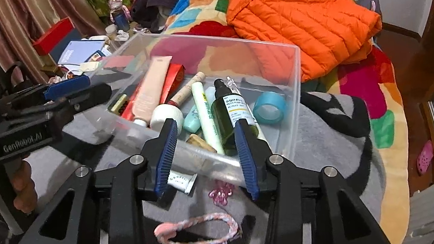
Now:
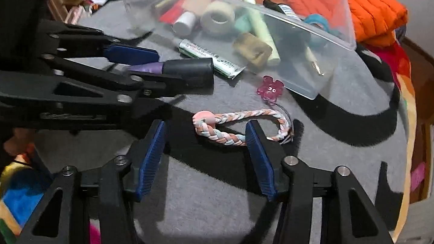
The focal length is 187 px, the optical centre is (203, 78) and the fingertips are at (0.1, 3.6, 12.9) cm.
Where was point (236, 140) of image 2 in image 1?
out of view
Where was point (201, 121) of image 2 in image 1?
[160, 236]
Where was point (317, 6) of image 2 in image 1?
[275, 67]
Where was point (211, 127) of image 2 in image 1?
[169, 238]
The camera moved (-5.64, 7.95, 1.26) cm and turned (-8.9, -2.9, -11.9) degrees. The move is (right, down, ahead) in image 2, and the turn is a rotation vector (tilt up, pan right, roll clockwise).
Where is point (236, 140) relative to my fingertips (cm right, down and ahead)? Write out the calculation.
Match in image 1: out of view, so can't triangulate
Depth by eye ~ 12.1 cm
Right of the camera ~ 2.2 cm
Down from the camera ~ 4.2 cm
From the fingertips = (right, down, depth) - fingertips = (2.2, 4.2, 12.1) - (0.1, 3.6, 12.9) = (2.1, 0.6, -0.8) cm
Would closing now pinch that exact spot? maybe
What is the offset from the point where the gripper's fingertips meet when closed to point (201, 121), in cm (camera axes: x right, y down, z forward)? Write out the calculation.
Match in image 1: (160, 236)
Lens distortion: too large to triangulate
Depth by eye ~ 12.6 cm
Right of the camera = (x - centre x) * depth / focal length = (201 - 203) * 12.6 / 187 = -0.1 cm
Down from the camera = (y - centre y) * depth / focal length = (121 - 78) * 12.6 / 187 = 2.9 cm
From the fingertips = (right, down, depth) - fingertips = (-0.1, 2.9, 12.6) - (0.1, 3.6, 12.9) = (-0.2, -0.7, -0.3) cm
Would closing now pinch that exact spot? yes
